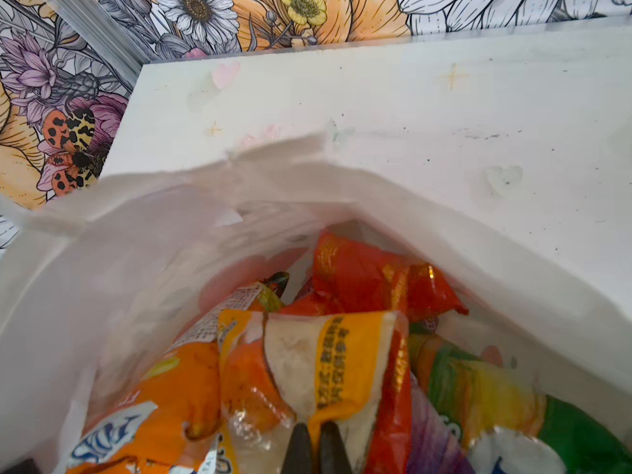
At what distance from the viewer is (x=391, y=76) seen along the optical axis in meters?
0.417

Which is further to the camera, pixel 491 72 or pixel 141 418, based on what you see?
pixel 491 72

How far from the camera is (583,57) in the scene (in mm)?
349

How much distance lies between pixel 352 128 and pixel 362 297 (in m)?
0.316

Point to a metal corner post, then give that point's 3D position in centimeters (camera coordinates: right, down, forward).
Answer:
[65,0], at (-37.8, -33.3, 50.9)

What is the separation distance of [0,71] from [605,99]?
73.4 cm

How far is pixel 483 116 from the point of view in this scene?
361 mm

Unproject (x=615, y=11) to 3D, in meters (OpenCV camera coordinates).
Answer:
(0.327, -0.229, 0.368)

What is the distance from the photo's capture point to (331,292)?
0.146 meters

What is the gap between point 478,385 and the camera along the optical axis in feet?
0.417

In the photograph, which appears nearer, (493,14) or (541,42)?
(541,42)

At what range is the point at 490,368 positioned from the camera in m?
0.134

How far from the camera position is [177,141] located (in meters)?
0.504

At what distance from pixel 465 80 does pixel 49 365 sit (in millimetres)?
434

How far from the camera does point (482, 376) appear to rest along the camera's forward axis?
130 mm

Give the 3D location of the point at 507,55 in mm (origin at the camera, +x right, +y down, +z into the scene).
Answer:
(217, -191, 377)

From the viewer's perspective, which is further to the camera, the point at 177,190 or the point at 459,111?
the point at 459,111

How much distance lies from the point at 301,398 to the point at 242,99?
47.1 centimetres
